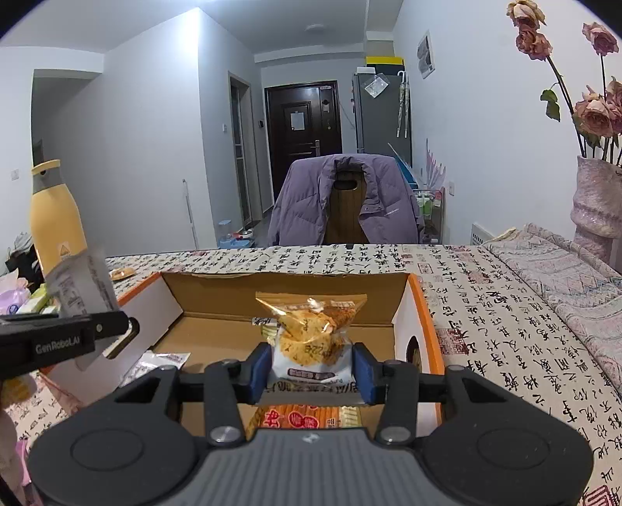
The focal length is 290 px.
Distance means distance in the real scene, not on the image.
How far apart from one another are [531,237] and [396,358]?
577mm

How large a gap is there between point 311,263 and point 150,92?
9.660 feet

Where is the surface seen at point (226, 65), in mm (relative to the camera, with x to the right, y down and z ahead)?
(-1012, -2537, 2594)

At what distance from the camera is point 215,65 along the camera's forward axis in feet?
7.680

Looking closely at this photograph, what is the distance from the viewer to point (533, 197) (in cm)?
75.7

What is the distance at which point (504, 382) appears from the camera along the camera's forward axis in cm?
22.4

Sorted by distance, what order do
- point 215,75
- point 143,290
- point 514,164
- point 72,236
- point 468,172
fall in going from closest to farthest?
point 143,290, point 72,236, point 514,164, point 468,172, point 215,75

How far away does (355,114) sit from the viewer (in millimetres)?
2571

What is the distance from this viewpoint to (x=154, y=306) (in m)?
0.334

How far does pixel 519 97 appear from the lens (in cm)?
68.5

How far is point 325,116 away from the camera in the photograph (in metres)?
4.048

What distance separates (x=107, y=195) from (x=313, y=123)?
3.183 metres

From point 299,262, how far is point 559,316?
45.2 cm

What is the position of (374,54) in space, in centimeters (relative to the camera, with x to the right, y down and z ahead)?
(77.0, -279.7, 270.8)

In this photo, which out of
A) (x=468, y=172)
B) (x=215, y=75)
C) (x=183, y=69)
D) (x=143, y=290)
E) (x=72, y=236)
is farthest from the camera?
(x=215, y=75)

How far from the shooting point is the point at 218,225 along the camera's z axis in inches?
111.11

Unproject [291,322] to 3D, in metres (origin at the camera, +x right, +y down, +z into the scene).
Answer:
(-0.009, 0.019, 0.131)

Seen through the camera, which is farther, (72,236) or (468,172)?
(468,172)

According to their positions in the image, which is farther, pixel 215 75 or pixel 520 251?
pixel 215 75

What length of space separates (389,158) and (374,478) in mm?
1175

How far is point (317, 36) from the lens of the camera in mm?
2961

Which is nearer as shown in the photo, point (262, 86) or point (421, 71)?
point (421, 71)

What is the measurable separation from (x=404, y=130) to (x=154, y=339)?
115.98 inches
